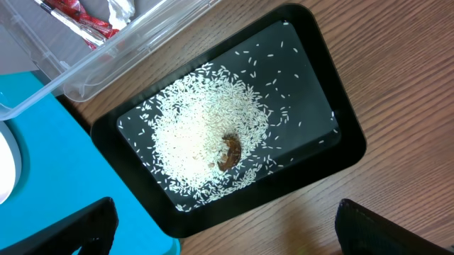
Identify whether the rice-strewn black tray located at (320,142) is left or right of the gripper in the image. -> right
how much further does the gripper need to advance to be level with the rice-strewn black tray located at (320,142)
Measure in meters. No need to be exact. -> 0.19
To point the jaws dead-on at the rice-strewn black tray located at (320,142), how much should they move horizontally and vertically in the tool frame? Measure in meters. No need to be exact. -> 0.12 to the right, 0.07 down
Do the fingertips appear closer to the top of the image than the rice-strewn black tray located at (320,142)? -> no
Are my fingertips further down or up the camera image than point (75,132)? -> down
